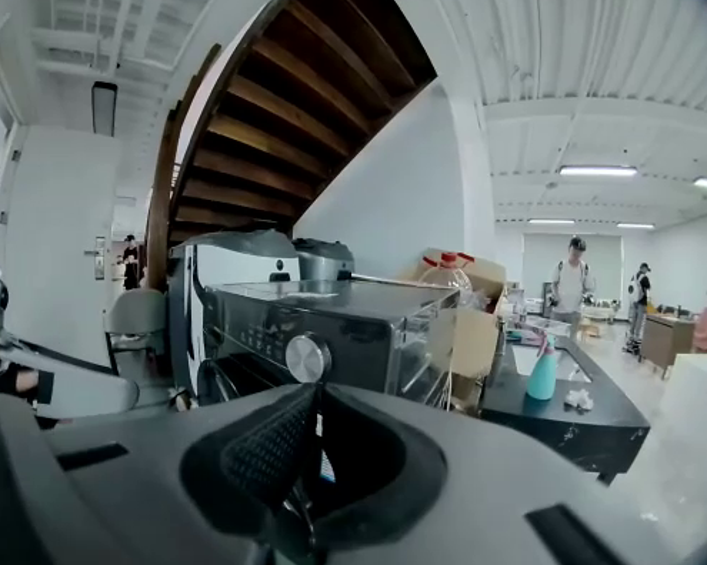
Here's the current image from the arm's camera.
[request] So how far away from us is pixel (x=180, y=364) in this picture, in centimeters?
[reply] Roughly 88.4 centimeters.
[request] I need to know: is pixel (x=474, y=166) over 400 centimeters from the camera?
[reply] no
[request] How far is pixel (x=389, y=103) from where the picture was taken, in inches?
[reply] The camera is 57.5 inches from pixel (x=389, y=103).
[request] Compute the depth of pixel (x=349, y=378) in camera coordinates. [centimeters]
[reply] Around 23.9 centimeters.
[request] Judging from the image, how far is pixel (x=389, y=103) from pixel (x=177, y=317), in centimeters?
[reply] I get 212.2 centimeters.
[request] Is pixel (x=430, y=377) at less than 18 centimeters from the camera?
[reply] no
